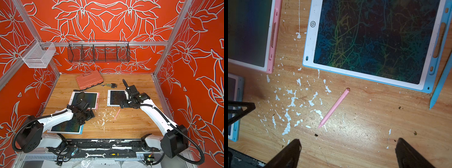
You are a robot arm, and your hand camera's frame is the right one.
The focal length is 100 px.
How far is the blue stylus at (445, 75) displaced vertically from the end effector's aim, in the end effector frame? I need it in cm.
Up by 1.9 centimeters.
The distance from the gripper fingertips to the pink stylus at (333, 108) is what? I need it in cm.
14.7 centimeters.
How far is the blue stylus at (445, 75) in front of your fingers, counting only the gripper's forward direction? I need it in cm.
11.8 centimeters.
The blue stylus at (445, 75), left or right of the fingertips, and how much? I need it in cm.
Right by 18.0 centimeters.
